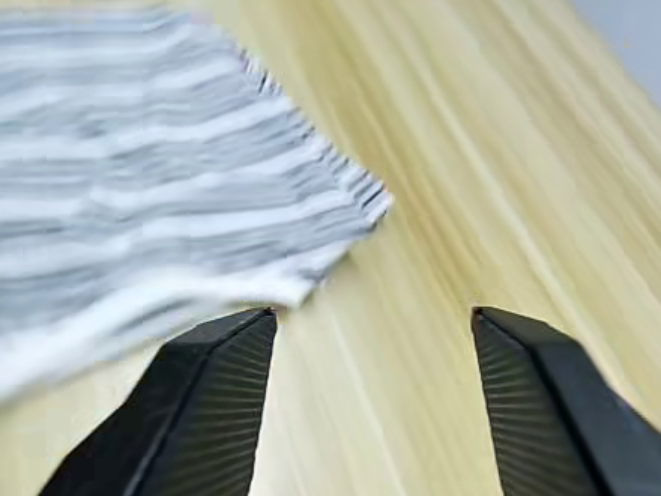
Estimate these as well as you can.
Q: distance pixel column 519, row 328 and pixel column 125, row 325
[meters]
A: My estimate is 0.189m.
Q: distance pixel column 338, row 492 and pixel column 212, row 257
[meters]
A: My estimate is 0.139m.
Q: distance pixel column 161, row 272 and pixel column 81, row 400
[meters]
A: My estimate is 0.071m.
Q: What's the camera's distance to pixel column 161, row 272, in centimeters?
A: It's 24.2cm away.
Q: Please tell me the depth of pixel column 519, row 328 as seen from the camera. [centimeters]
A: Close to 7.7cm.
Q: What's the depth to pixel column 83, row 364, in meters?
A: I'd say 0.200m.
